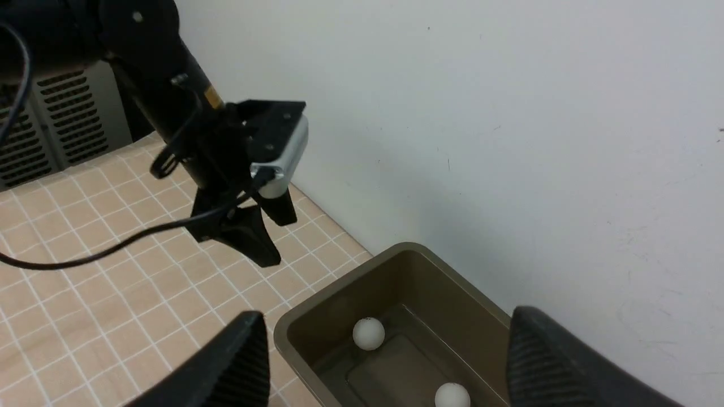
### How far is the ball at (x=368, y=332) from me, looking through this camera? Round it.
Maybe 63 centimeters.

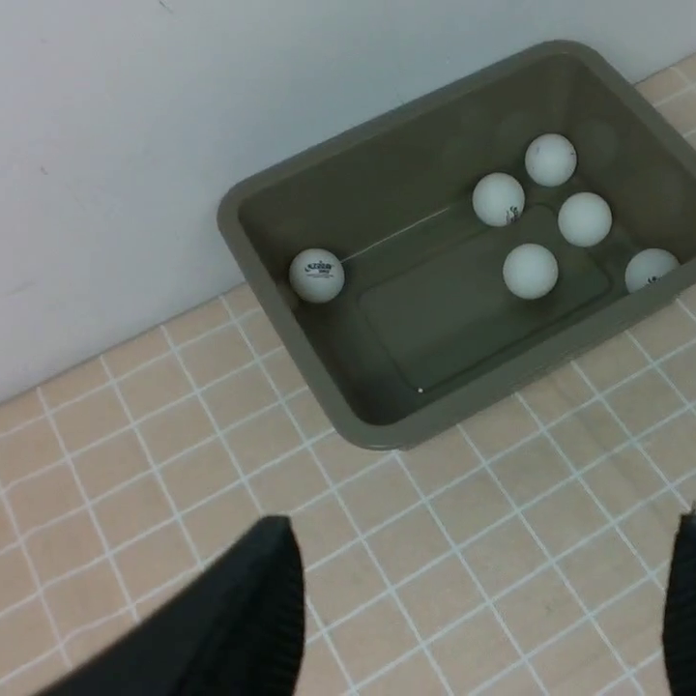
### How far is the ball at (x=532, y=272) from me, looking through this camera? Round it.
Maybe 62 centimeters.

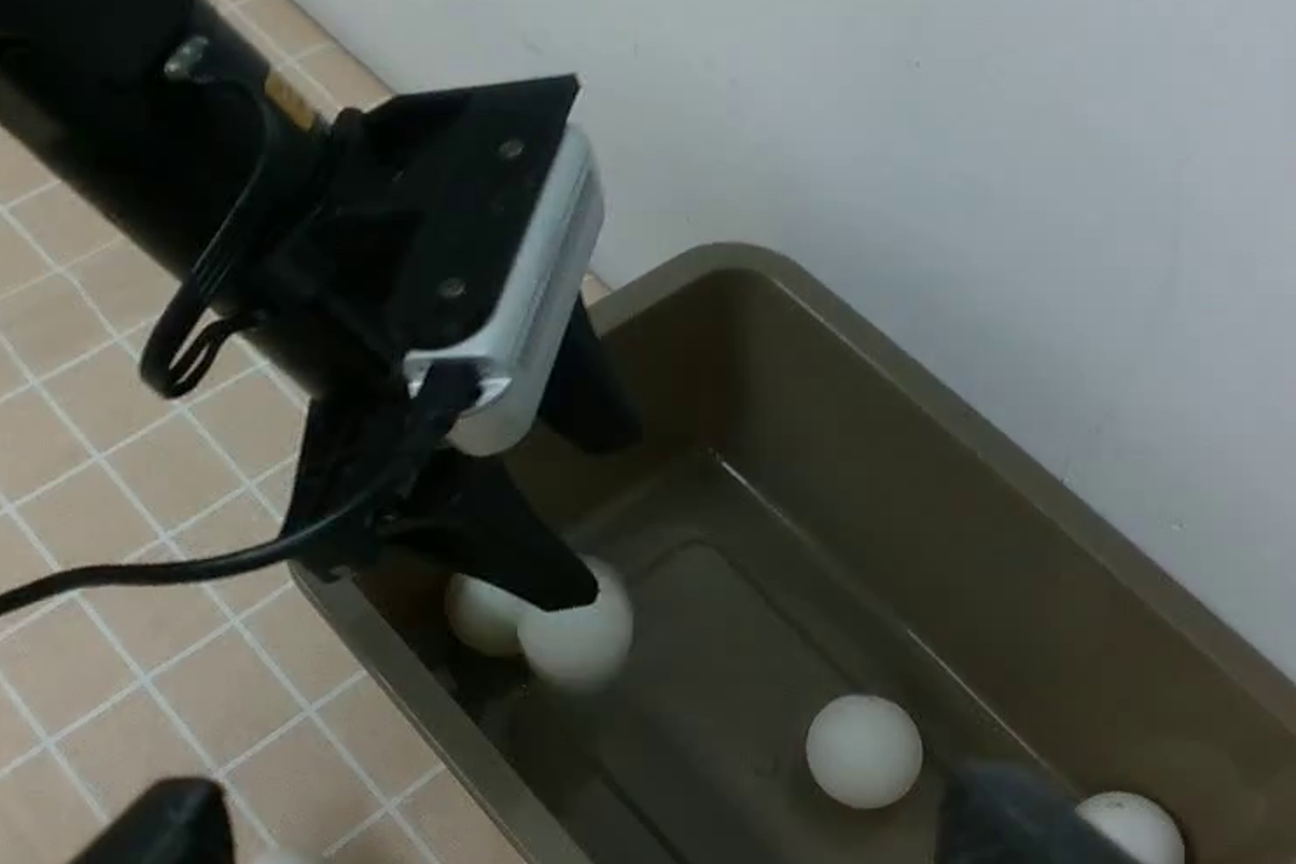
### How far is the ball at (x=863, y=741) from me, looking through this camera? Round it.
Maybe 55 centimeters.

